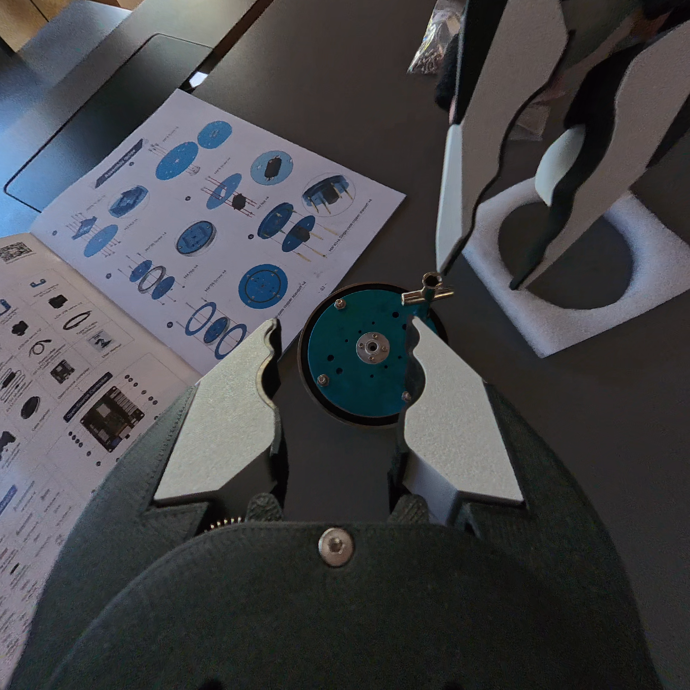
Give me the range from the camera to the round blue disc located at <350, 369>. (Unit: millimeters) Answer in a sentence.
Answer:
The distance from the camera to the round blue disc located at <350, 369> is 175 millimeters.
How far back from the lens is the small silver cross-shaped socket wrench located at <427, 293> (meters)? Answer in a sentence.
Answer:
The small silver cross-shaped socket wrench located at <427, 293> sits 0.139 meters from the camera.
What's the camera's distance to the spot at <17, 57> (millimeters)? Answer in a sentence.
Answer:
The z-distance from the camera to the spot at <17, 57> is 1155 millimeters.
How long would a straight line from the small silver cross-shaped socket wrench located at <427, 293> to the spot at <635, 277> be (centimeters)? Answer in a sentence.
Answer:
Measured point to point, the small silver cross-shaped socket wrench located at <427, 293> and the spot at <635, 277> are 16.1 centimeters apart.
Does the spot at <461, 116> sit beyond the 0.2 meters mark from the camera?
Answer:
no
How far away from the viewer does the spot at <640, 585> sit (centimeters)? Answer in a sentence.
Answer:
The range from the camera to the spot at <640, 585> is 14.9 centimeters.
